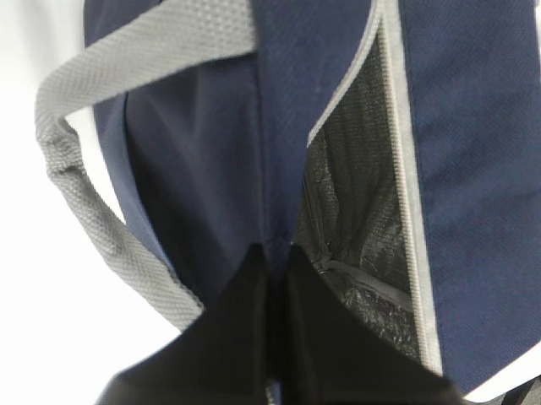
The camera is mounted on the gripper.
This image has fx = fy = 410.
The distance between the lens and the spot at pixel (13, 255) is 27.5 centimetres.
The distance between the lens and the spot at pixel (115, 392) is 5.3 centimetres.
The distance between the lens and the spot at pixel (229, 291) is 9.0 centimetres.
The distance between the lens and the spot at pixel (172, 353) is 6.6 centimetres.
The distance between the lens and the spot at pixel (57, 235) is 28.3 centimetres.
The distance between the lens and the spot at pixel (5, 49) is 26.0 centimetres.
